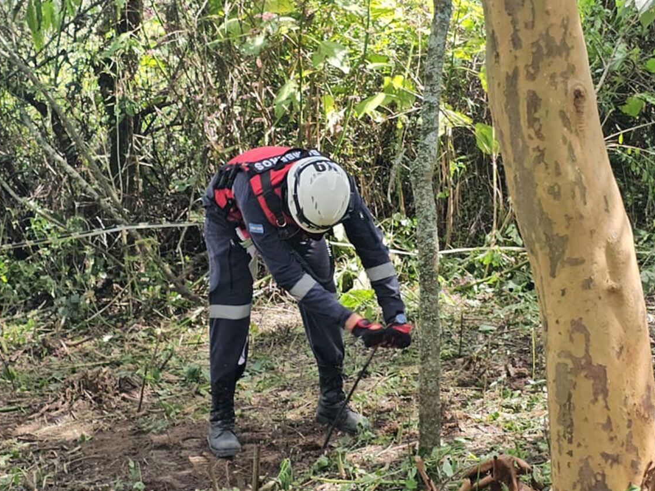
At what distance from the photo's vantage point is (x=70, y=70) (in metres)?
6.60

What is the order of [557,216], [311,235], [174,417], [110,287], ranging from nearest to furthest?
[557,216] < [311,235] < [174,417] < [110,287]

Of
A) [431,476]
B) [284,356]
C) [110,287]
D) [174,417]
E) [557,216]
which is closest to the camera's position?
[557,216]

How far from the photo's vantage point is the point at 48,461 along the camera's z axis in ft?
13.7

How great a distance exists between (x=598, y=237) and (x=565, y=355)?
1.08ft

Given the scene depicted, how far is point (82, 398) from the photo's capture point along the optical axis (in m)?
5.04

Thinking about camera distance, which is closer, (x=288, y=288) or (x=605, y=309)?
(x=605, y=309)

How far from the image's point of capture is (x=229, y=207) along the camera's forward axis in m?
4.13

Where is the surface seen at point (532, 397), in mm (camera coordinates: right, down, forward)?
(996, 741, 4301)

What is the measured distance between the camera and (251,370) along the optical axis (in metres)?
5.44

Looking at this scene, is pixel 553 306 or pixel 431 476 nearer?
pixel 553 306

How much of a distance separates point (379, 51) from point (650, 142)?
2.63 metres

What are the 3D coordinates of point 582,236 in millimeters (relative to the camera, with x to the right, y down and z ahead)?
(649, -23, 2259)

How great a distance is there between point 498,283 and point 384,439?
105 inches

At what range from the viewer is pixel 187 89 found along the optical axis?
6.51m

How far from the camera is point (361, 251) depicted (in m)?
4.13

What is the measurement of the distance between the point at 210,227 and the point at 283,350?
1.74 m

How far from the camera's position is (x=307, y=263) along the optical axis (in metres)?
4.27

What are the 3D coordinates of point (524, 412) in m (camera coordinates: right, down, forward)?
(0.92, 0.78, 4.13)

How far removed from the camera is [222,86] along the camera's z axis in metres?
6.49

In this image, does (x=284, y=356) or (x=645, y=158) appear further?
(x=645, y=158)

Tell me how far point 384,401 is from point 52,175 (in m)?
3.42

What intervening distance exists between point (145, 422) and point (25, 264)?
7.98 feet
